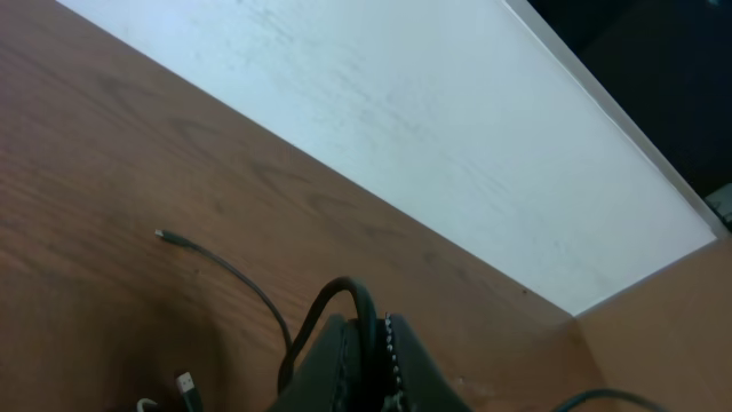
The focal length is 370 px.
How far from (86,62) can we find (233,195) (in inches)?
8.95

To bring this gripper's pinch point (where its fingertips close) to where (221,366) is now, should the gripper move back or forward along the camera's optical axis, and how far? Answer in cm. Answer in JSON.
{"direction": "forward", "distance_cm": 22.5}

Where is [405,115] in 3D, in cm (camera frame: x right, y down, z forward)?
(5.6, -14.3, 57.7)

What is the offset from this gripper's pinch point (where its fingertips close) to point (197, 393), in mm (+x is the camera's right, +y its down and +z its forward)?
(-135, 114, 197)

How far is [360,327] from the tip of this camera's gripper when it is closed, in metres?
0.009

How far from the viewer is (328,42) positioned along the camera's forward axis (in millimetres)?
504

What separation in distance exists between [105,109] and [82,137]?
5.5 cm

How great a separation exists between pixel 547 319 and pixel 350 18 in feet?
2.490

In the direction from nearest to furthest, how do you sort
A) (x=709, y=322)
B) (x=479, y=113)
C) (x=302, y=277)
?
(x=302, y=277)
(x=479, y=113)
(x=709, y=322)

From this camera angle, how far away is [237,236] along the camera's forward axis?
42.0cm

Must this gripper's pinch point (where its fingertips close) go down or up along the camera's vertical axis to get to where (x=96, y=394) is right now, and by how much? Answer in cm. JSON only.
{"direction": "down", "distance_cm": 9.6}

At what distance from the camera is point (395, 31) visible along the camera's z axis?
19.57 inches

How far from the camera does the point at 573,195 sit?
0.691 m

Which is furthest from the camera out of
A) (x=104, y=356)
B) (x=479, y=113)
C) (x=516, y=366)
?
(x=516, y=366)

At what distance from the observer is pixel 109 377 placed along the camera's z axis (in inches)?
10.43

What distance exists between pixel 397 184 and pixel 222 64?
1.100ft

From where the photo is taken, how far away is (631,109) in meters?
0.694

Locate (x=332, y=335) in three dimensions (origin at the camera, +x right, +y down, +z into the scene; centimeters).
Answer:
(-0.8, 2.8, 8.0)

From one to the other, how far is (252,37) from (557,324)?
2.872 feet

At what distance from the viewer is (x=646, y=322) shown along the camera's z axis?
2.654 feet

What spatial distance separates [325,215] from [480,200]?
0.310 m

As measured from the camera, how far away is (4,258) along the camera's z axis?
0.268m

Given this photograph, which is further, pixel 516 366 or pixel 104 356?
pixel 516 366

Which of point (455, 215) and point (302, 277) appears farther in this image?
point (455, 215)

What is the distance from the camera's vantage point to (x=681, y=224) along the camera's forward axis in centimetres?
75.0

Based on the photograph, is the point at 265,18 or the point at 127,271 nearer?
the point at 127,271

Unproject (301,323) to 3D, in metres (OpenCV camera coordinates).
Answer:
(-0.074, 0.126, 0.403)
